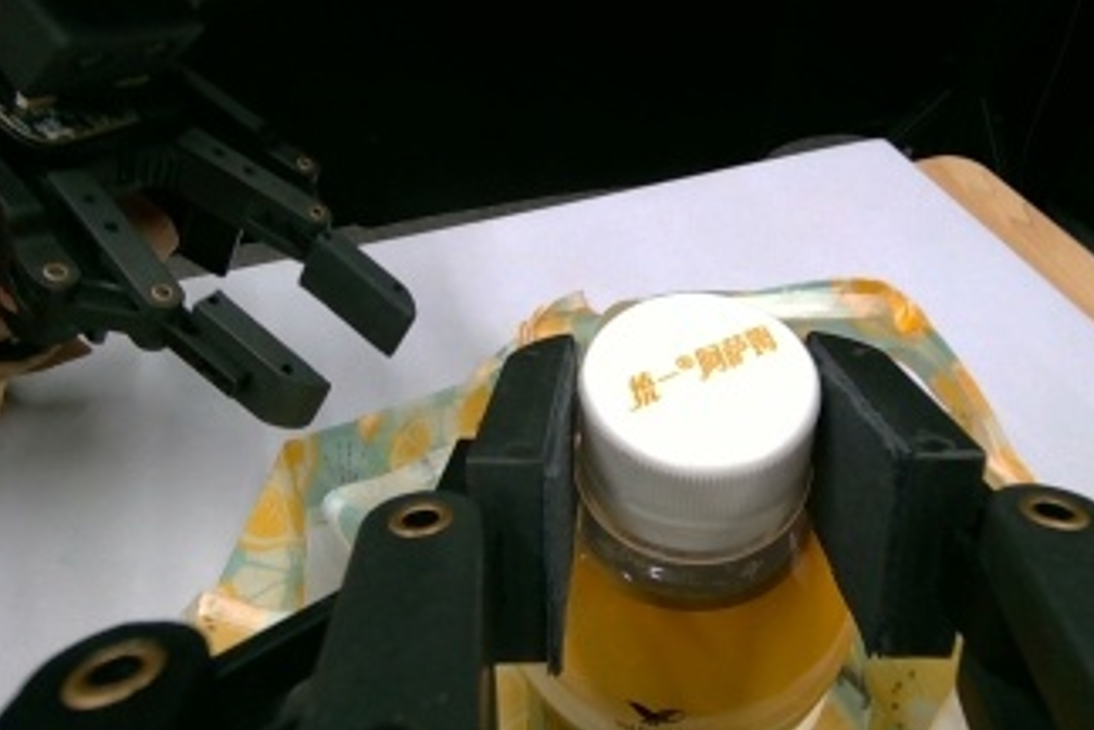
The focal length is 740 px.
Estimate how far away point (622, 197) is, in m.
0.434
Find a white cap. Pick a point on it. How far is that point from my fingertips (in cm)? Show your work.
Where the fingertips would meet: at (684, 384), depth ≈ 11.2 cm
White cap: at (690, 383), depth ≈ 9.2 cm
Ahead = object depth - fingertip depth = 9.2 - 11.2 = -2.0 cm
Right of the fingertips ≈ -0.1 cm
Down from the fingertips ≈ -0.1 cm
Straight-line distance = √(ahead² + right² + down²) = √((-2.0)² + (-0.1)² + (-0.1)²) = 2.0 cm
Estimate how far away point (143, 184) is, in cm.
22.0
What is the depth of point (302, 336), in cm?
34.9
